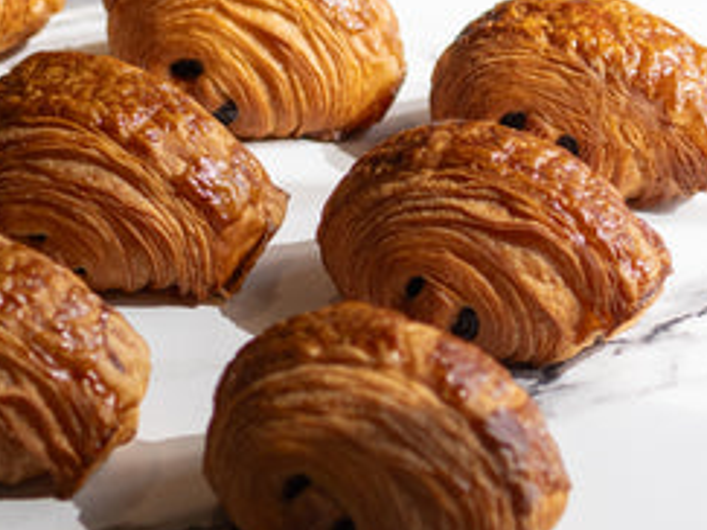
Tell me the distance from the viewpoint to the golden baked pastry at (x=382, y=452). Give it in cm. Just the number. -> 94.1
